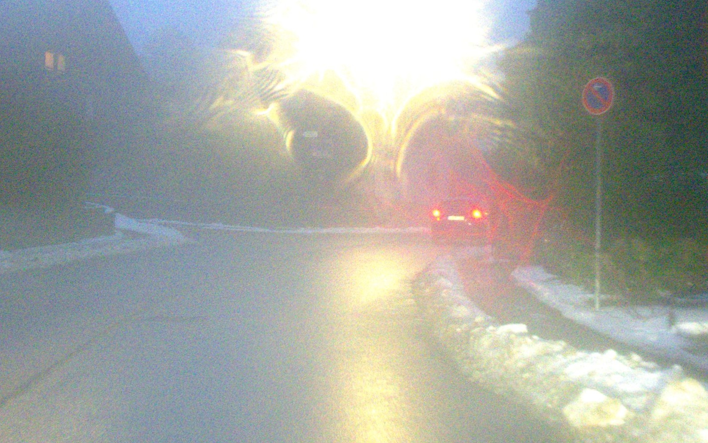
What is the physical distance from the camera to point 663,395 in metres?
9.95

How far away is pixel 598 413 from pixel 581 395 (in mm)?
1031

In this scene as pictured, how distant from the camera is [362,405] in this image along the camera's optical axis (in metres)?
10.9

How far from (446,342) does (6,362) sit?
14.4 feet

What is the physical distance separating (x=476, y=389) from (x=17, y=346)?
4666 millimetres

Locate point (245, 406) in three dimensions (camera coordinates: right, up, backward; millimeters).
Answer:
(-751, -1266, -10586)

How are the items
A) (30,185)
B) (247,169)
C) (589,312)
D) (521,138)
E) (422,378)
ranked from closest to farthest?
(422,378), (589,312), (521,138), (30,185), (247,169)

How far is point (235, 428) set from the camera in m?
9.77

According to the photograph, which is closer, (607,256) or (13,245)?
(607,256)

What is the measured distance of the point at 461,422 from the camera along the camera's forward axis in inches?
411

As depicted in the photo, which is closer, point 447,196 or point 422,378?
point 422,378

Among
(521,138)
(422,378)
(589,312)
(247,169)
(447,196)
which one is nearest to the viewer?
(422,378)

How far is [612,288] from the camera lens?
17.4 meters

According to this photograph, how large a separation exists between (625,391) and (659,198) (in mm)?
7581

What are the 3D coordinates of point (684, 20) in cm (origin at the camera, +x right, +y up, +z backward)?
(586, 353, -2728)

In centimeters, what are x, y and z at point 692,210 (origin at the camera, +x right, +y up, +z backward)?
(386, 13, -1761)

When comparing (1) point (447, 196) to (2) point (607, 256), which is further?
(1) point (447, 196)

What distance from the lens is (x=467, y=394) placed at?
11.7 meters

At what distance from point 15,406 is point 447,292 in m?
11.5

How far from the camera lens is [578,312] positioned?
17449mm

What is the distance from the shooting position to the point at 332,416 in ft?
34.0

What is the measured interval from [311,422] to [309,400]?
0.94m

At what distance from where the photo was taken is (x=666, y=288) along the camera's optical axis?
17.9 metres
